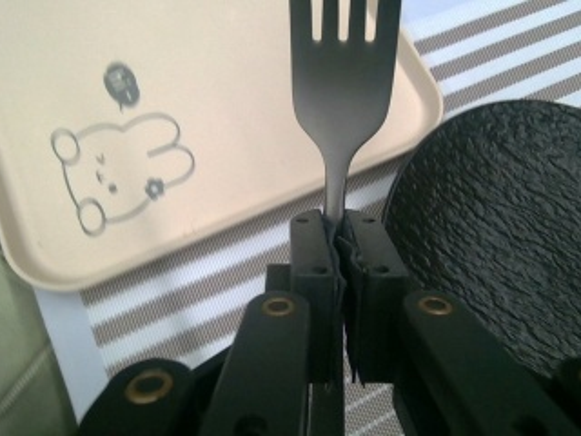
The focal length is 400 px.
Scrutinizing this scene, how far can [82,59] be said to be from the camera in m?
0.250

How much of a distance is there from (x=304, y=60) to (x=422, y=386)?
0.074m

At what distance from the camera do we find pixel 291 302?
0.071m

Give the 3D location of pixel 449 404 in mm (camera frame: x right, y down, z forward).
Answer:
(21, 25, 52)

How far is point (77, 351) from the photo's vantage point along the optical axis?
0.678 ft

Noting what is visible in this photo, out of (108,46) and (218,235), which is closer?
(218,235)

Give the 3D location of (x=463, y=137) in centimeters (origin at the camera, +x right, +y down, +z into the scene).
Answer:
(10.5, -4.9, 23.6)

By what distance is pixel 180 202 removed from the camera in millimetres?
231

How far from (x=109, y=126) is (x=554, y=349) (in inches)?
11.36

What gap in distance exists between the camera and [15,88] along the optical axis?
0.241 meters

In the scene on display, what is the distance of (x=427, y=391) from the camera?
63mm

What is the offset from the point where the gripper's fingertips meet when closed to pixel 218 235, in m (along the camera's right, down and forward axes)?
(-0.052, 0.003, 0.117)

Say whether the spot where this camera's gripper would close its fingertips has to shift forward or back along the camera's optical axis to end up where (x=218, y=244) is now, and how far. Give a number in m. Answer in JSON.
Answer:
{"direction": "forward", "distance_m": 0.115}

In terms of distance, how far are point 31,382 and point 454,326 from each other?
0.754 ft

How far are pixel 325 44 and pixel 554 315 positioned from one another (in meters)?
0.216

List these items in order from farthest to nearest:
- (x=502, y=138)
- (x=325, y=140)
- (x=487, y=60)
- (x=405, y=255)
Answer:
1. (x=487, y=60)
2. (x=502, y=138)
3. (x=405, y=255)
4. (x=325, y=140)

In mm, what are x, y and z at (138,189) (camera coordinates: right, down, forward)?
(-88, -16, 231)

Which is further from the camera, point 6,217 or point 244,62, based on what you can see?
point 244,62

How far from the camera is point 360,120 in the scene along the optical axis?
9.6 centimetres

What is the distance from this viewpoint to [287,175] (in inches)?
9.49

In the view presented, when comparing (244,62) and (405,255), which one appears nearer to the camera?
(405,255)

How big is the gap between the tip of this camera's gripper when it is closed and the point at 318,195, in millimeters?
131

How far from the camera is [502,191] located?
9.35 inches

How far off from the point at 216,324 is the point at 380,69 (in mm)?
165

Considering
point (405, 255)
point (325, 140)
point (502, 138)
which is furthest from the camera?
point (502, 138)

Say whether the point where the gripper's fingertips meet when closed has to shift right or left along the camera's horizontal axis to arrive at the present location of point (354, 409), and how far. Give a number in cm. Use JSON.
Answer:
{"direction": "right", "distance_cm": 2.4}
